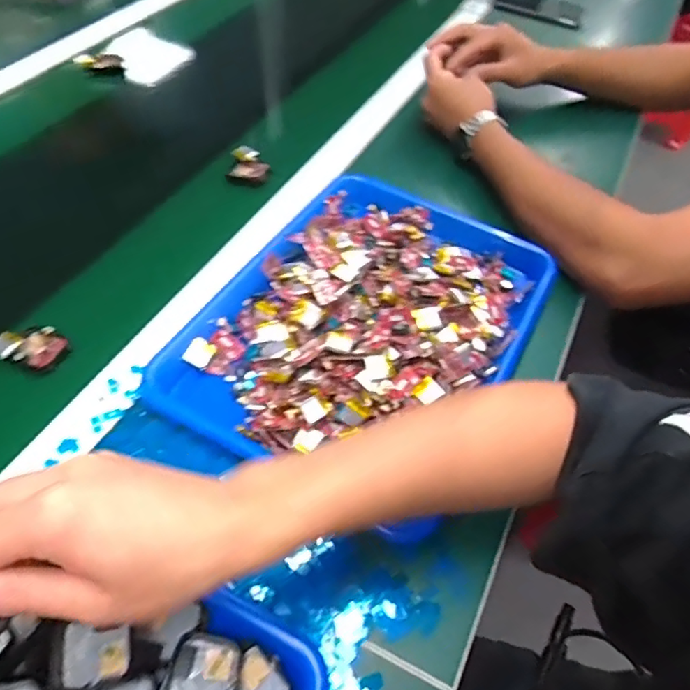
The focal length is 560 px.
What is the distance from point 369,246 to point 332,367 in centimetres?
16.4

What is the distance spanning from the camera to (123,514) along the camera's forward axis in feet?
0.791

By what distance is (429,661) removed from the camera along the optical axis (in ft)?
1.128

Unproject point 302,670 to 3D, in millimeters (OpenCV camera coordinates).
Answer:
(-24, 187, 318)

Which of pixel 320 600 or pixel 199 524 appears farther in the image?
pixel 320 600

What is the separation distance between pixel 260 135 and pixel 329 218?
998 mm

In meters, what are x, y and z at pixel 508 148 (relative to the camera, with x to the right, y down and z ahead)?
(0.178, -0.214, 0.599)

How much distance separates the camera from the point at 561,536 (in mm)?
306

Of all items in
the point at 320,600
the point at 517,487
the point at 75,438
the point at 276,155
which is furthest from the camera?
the point at 276,155

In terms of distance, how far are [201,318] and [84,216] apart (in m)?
0.573

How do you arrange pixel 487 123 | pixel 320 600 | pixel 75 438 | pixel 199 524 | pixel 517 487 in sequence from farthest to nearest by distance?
pixel 487 123
pixel 75 438
pixel 320 600
pixel 517 487
pixel 199 524

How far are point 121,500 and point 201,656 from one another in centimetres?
13.4

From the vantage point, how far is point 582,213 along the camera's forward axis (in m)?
0.520

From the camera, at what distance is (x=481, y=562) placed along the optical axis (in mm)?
378

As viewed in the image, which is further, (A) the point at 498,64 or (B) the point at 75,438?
(A) the point at 498,64

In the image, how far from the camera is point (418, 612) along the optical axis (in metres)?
0.360

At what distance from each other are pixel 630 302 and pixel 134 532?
0.476 metres

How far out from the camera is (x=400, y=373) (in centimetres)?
43.0

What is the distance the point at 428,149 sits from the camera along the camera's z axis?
673 mm

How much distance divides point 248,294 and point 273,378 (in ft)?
0.294

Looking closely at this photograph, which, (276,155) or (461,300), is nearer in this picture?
(461,300)

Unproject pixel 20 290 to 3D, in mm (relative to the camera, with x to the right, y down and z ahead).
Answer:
(-375, -63, 657)

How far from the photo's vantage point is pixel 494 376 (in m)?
0.445
